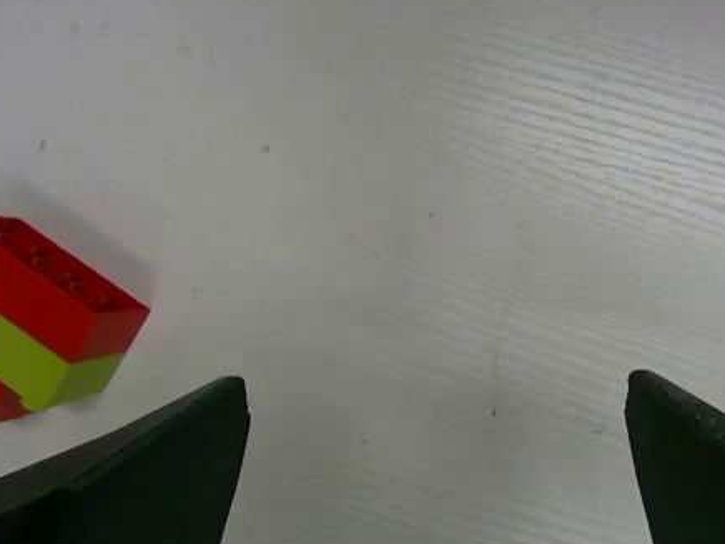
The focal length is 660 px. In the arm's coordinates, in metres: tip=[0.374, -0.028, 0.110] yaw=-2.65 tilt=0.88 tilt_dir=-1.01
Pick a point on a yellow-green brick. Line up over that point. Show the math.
Yellow-green brick: at (40, 375)
Where the gripper would land: (466, 358)
Gap right in the image ≈ -0.140 m
Gap up in the image ≈ -0.002 m
Image right, in the arm's axes = (cos(yaw), sin(yaw)) = (cos(-2.65), sin(-2.65)) = (-0.882, -0.472)
Image up, in the arm's axes = (-sin(yaw), cos(yaw)) = (0.472, -0.882)
Move = gap right * image right + gap up * image up = -0.140 * (-0.882, -0.472) + (-0.002) * (0.472, -0.882) = (0.123, 0.068) m
Target = tip + move = (0.374, -0.028) + (0.123, 0.068) = (0.497, 0.040) m
Distance to move = sqrt(0.123^2 + 0.068^2) = 0.141 m
Lined up to begin with (within 0.02 m)? 0.141 >= 0.02, so no
